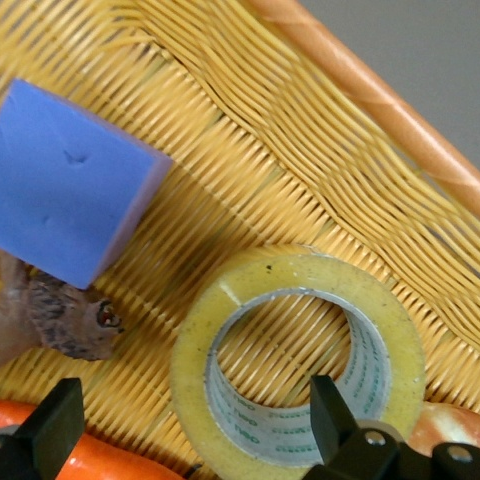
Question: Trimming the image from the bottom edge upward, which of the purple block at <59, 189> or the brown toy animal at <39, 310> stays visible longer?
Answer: the purple block

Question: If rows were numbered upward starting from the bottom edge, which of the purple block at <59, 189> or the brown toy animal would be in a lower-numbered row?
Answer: the brown toy animal

